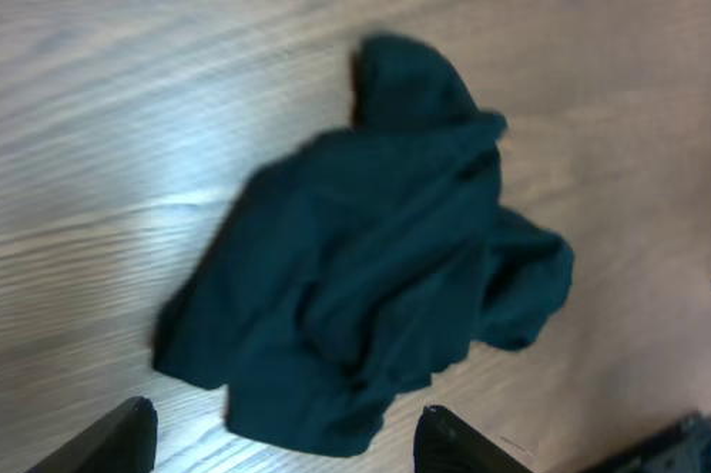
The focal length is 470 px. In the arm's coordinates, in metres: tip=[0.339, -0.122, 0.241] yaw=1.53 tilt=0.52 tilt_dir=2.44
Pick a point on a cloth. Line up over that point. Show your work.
Cloth: at (371, 265)
Going straight down, the gripper lands at: (173, 285)
Offset right in the image ≈ 0.143 m
Offset up in the image ≈ 0.015 m
Image right, in the arm's axes = (cos(yaw), sin(yaw)) = (cos(1.53), sin(1.53)) = (0.041, 0.999)
Image up, in the arm's axes = (-sin(yaw), cos(yaw)) = (-0.999, 0.041)
Move = offset right × image right + offset up × image up = 0.143 × (0.041, 0.999) + 0.015 × (-0.999, 0.041) = (-0.009, 0.143) m
Target = tip + move = (0.339, -0.122) + (-0.009, 0.143) = (0.330, 0.021) m
Distance to move = √((-0.009)² + 0.143²) = 0.143 m
Lined up to begin with (within 0.02 m)? 0.143 ≥ 0.02, so no
